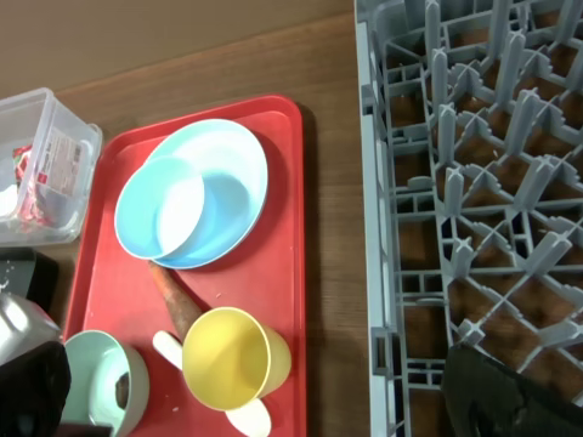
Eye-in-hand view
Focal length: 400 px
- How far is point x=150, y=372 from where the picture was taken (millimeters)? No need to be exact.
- 406 mm
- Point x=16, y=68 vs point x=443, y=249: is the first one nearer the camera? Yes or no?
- no
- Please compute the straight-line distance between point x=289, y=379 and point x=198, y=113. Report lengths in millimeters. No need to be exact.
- 329 mm
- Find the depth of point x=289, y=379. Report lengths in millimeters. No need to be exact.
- 359 mm
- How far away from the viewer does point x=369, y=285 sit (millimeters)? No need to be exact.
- 268 mm
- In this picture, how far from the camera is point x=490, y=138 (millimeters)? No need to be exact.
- 358 mm
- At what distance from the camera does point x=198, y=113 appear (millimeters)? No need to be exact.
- 489 mm
